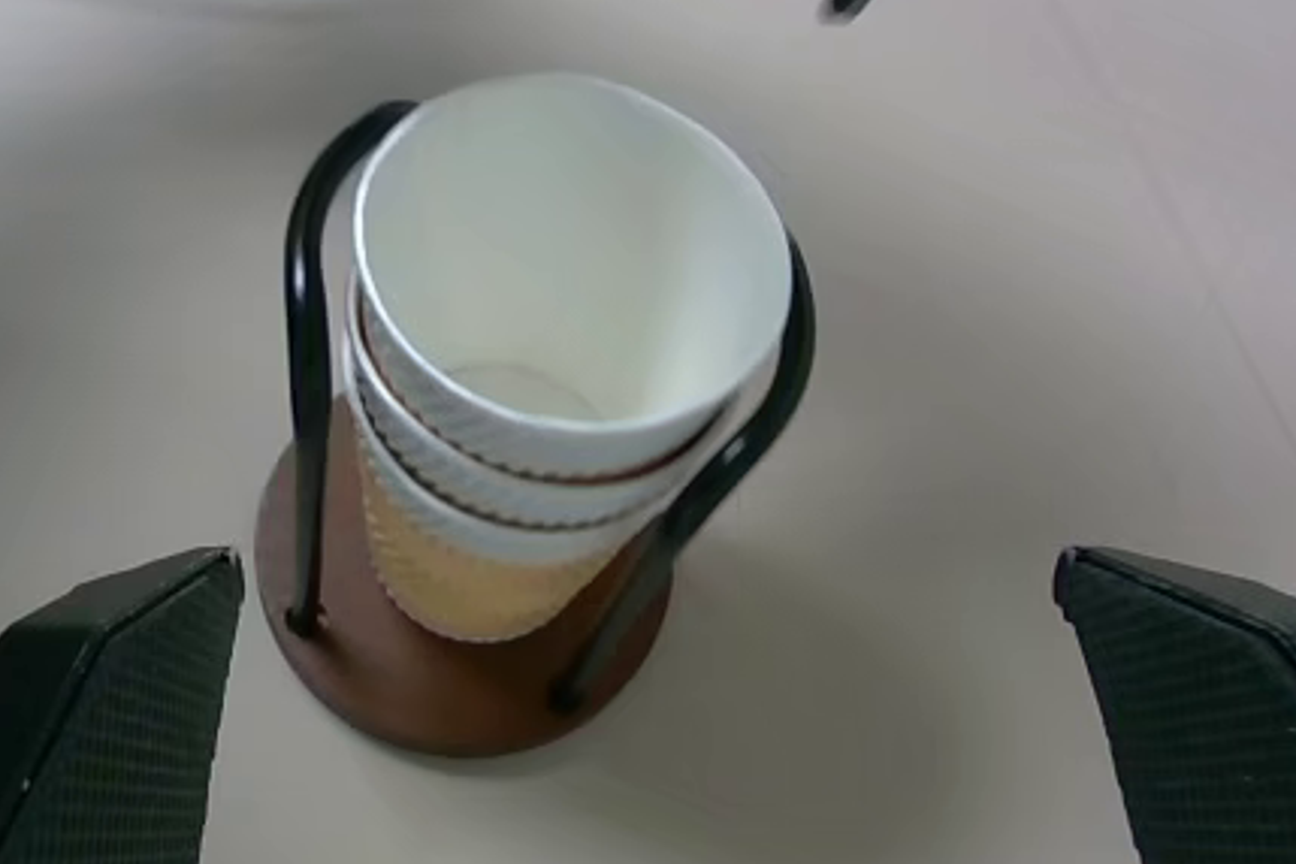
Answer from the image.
I'm about to grab the paper cup at (575, 270). How wide is it, in centimetres? Round it. Tell me briefly. -> Just about 7 cm.
Estimate how far from the lens the paper cup at (575, 270) is. I need it in centimetres. Round it. Answer in a sentence. -> Its depth is about 22 cm.
